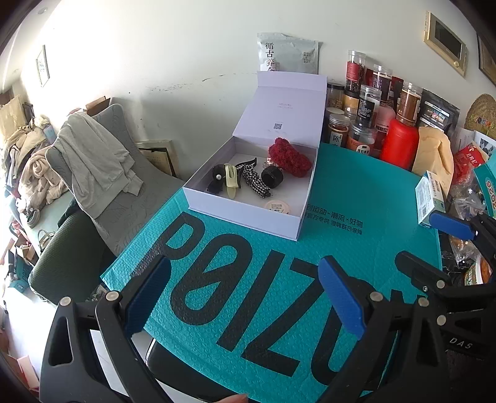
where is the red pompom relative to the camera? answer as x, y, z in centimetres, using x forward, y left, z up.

(39.0, -8.1, 9.7)

